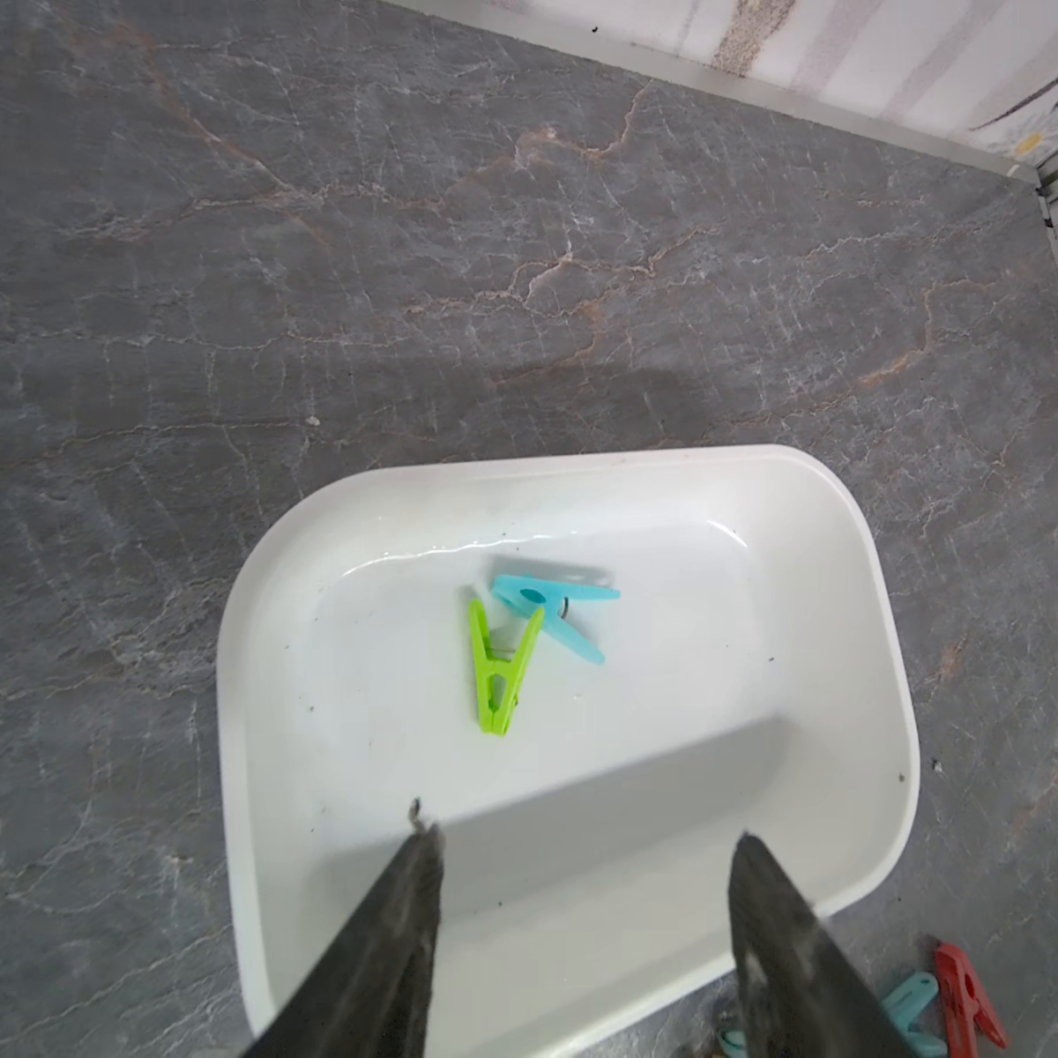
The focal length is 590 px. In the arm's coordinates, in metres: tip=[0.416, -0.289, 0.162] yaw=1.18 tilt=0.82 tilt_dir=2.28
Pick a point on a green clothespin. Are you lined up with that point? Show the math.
Green clothespin: at (498, 668)
Going straight down, the gripper lands at: (412, 757)
Offset right in the image ≈ 0.028 m
Offset up in the image ≈ 0.030 m
Image right, in the arm's axes = (cos(yaw), sin(yaw)) = (cos(1.18), sin(1.18)) = (0.381, 0.925)
Image up, in the arm's axes = (-sin(yaw), cos(yaw)) = (-0.925, 0.381)
Move = offset right × image right + offset up × image up = 0.028 × (0.381, 0.925) + 0.030 × (-0.925, 0.381) = (-0.017, 0.037) m
Target = tip + move = (0.416, -0.289) + (-0.017, 0.037) = (0.399, -0.252) m
Length of the move = √((-0.017)² + 0.037²) = 0.041 m
Lined up (within 0.02 m)? 0.041 ≥ 0.02, so no
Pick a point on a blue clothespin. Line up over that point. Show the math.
Blue clothespin: at (547, 605)
Going straight down, the gripper lands at: (412, 757)
Offset right in the image ≈ 0.048 m
Offset up in the image ≈ 0.053 m
Image right, in the arm's axes = (cos(yaw), sin(yaw)) = (cos(1.18), sin(1.18)) = (0.381, 0.925)
Image up, in the arm's axes = (-sin(yaw), cos(yaw)) = (-0.925, 0.381)
Move = offset right × image right + offset up × image up = 0.048 × (0.381, 0.925) + 0.053 × (-0.925, 0.381) = (-0.031, 0.065) m
Target = tip + move = (0.416, -0.289) + (-0.031, 0.065) = (0.385, -0.224) m
Length of the move = √((-0.031)² + 0.065²) = 0.072 m
Already lined up (within 0.02 m)? 0.072 ≥ 0.02, so no
